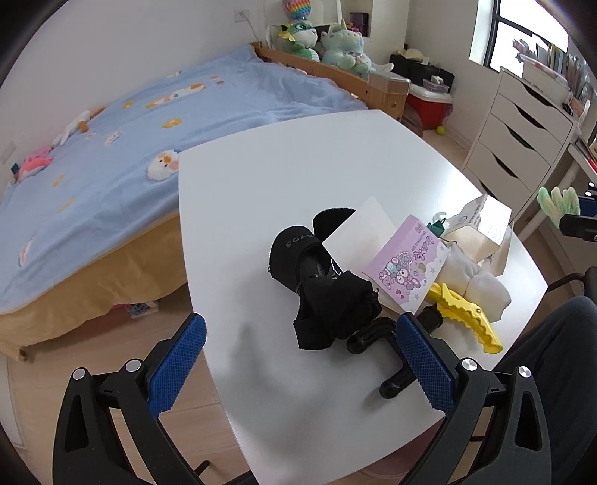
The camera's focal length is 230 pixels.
Q1. Not the pixel distance, the real one: how far is point <350, 138> from the yellow clip at <466, 317> (centimeters)? Reply in plain English.
A1. Roughly 25 cm.

Q2. Point <463, 289> — depth (centimeters)? Reply in plain English.
A2. 13 cm from the camera.

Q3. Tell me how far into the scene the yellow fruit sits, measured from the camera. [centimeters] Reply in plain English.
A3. I can't spot any yellow fruit.

Q4. Give me the direct distance from point <252, 208> to point <245, 162>. [centimeters] Reply in plain English.
A4. They're about 8 cm apart.

